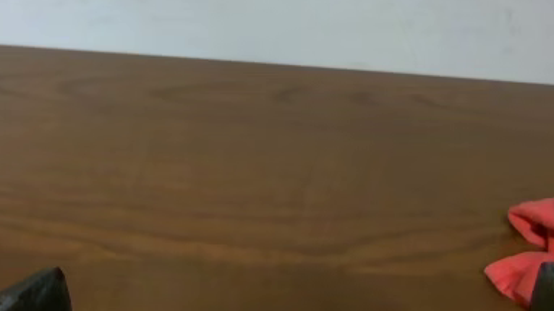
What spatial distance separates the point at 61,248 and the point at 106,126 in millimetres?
161

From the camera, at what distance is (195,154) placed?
42.8 cm

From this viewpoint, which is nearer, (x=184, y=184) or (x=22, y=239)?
(x=22, y=239)

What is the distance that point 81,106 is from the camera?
1.597 feet

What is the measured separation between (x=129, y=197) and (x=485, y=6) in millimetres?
469

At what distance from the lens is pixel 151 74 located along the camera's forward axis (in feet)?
1.837

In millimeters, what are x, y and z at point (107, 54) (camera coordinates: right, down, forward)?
(-215, -130, 601)

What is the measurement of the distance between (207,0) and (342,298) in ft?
1.344

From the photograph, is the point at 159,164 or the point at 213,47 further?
the point at 213,47

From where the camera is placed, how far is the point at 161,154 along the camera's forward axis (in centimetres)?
42.5

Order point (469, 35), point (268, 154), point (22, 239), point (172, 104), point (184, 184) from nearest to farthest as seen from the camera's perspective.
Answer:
point (22, 239) < point (184, 184) < point (268, 154) < point (172, 104) < point (469, 35)

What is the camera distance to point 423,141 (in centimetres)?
46.8

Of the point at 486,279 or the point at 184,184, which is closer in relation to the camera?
the point at 486,279

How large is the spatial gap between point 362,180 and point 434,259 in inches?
3.88

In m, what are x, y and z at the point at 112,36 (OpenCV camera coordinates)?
(-0.210, -0.152, 0.602)

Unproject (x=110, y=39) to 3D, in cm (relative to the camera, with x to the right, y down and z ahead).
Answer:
(-21.3, -14.9, 60.4)

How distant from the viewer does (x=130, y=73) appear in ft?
1.838

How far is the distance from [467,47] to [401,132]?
196mm

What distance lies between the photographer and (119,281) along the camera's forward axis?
1.004ft

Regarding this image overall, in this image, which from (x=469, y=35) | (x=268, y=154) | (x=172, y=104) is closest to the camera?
(x=268, y=154)

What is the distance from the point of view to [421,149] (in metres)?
0.455

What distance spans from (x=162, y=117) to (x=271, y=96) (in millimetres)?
125

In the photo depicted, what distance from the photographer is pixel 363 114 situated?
0.508 meters
